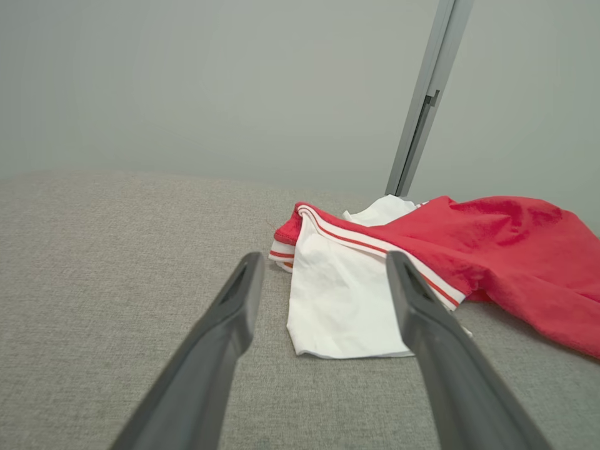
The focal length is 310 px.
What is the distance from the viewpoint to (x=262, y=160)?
0.735 metres

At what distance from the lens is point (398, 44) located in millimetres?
614

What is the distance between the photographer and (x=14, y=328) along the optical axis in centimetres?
20.4

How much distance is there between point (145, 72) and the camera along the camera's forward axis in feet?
2.106

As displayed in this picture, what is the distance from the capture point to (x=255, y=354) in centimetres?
19.9

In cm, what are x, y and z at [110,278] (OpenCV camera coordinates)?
(-14.5, 4.2, 24.8)

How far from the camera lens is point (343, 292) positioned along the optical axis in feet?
0.762

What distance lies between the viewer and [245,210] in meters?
0.364

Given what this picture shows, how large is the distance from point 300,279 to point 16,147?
801 millimetres

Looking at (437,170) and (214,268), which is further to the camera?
(437,170)

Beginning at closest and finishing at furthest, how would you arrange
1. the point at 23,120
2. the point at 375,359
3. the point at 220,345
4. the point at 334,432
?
1. the point at 220,345
2. the point at 334,432
3. the point at 375,359
4. the point at 23,120

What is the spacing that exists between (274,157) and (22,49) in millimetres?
509

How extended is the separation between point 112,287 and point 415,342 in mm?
236

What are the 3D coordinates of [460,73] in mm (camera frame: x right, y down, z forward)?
(349, -331, 646)

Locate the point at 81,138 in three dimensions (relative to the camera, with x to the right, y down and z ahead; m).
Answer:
(-0.466, -0.185, 0.705)

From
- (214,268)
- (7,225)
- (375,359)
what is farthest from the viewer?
(7,225)

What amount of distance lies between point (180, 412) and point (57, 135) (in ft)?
2.760

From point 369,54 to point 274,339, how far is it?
61.4 cm

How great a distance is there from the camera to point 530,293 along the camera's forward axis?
0.764 feet

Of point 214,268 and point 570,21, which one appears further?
point 570,21

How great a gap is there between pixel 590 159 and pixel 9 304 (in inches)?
44.03

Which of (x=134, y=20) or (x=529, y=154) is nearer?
(x=134, y=20)

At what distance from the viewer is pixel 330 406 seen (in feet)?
0.576
